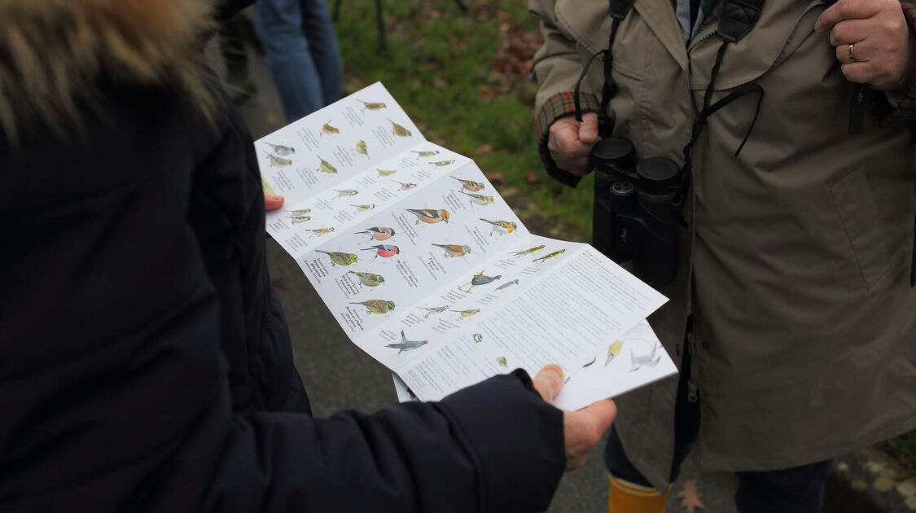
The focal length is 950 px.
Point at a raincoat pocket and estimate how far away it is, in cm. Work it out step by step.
Pixel: (862, 226)
Endpoints: (848, 175), (878, 283)
Size in the image = sqrt((878 - 848)^2 + (283 - 175)^2) = 112 px
True size ≈ 10.7 cm
Distance = focal length * true size / size in the image = 950 * 10.7 / 112 = 90.8 cm
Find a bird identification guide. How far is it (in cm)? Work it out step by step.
Pixel: (445, 262)
Endpoints: (255, 145), (643, 383)
Size in the image = sqrt((643 - 255)^2 + (383 - 145)^2) = 455 px
True size ≈ 40.6 cm
Distance = focal length * true size / size in the image = 950 * 40.6 / 455 = 84.8 cm
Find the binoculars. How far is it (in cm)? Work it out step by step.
Pixel: (637, 209)
Endpoints: (615, 138), (658, 286)
Size in the image = sqrt((658 - 615)^2 + (286 - 138)^2) = 154 px
True size ≈ 15.6 cm
Distance = focal length * true size / size in the image = 950 * 15.6 / 154 = 96.2 cm
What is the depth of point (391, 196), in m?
0.912
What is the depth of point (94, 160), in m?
0.539
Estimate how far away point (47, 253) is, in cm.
53.4
